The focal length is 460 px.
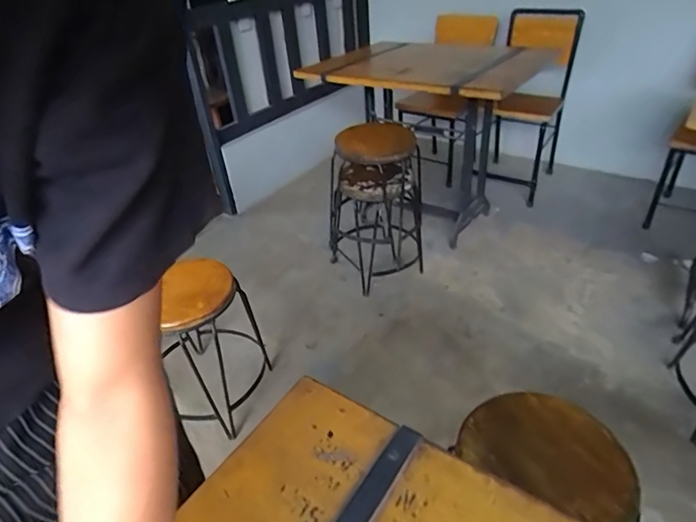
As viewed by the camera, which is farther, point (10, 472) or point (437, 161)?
point (437, 161)

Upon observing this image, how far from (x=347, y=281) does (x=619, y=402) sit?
994 millimetres

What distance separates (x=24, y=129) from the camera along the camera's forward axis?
0.20 meters

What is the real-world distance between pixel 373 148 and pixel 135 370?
1312mm

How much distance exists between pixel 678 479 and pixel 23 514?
138.5 centimetres

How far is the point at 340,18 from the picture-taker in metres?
2.26

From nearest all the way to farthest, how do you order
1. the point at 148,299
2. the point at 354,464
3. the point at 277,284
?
the point at 148,299 → the point at 354,464 → the point at 277,284

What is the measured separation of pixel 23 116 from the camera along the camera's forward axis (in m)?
0.20

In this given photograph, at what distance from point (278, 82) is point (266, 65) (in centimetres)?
13.1

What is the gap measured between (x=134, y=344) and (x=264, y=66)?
6.818ft

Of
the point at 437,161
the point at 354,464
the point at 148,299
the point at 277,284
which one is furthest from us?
the point at 437,161

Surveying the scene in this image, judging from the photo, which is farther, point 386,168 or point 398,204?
point 398,204

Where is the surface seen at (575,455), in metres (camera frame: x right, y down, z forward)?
(0.400, 0.343, 0.807)

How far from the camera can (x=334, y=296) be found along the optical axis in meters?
1.84

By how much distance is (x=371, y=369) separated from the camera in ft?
5.30

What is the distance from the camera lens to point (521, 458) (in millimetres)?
831

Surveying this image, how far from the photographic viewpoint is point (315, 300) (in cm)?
186.1

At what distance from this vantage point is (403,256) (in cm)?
170.9

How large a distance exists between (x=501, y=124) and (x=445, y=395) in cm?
124.7

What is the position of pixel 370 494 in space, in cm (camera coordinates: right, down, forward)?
(2.4, 24.7, 48.4)

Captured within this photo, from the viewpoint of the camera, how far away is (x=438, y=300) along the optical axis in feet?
5.63

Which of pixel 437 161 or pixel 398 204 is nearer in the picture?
pixel 398 204

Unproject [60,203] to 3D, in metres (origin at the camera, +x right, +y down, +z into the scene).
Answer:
(-0.143, -0.028, 0.227)
